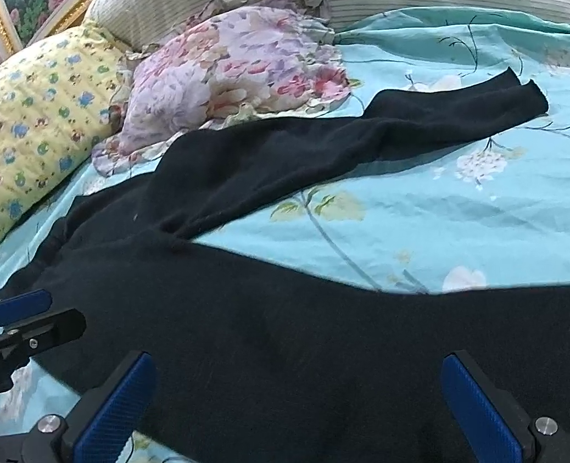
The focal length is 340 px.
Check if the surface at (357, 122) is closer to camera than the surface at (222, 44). yes
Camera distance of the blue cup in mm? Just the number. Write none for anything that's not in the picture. none
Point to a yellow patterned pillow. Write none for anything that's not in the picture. (22, 134)
